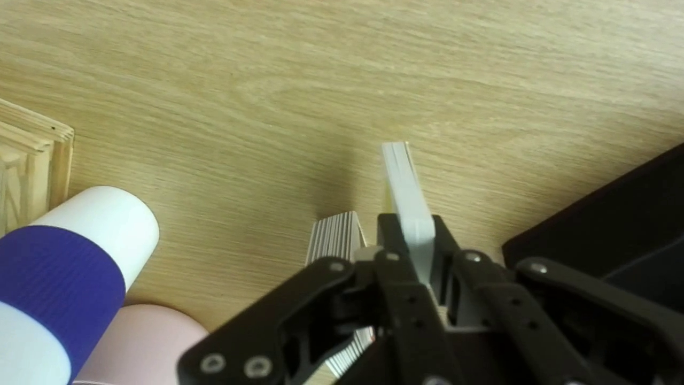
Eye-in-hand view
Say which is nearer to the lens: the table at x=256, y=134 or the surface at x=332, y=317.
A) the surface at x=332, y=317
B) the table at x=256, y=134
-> A)
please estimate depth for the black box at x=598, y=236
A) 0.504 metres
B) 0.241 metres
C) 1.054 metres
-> B)
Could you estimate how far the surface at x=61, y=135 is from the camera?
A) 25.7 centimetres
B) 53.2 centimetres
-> A)
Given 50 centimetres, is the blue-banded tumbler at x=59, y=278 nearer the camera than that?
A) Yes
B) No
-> A)
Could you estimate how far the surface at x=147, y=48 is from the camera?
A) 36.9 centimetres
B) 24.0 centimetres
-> B)
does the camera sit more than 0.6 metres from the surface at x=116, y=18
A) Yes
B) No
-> B)
